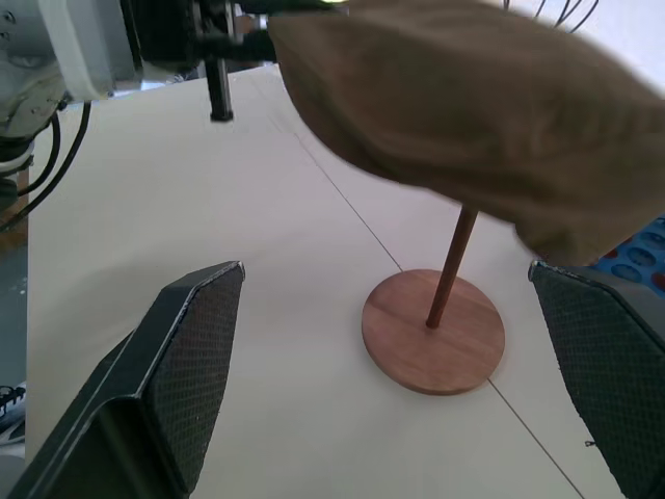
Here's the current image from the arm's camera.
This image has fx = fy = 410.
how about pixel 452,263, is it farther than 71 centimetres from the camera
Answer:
No.
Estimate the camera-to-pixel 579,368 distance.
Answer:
Approximately 8.3 centimetres.
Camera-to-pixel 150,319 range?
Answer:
Approximately 7.0 centimetres.
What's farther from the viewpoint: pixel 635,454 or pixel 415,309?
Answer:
Pixel 415,309.
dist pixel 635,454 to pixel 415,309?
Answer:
Approximately 34.9 centimetres.
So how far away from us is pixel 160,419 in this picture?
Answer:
Approximately 6.1 centimetres.
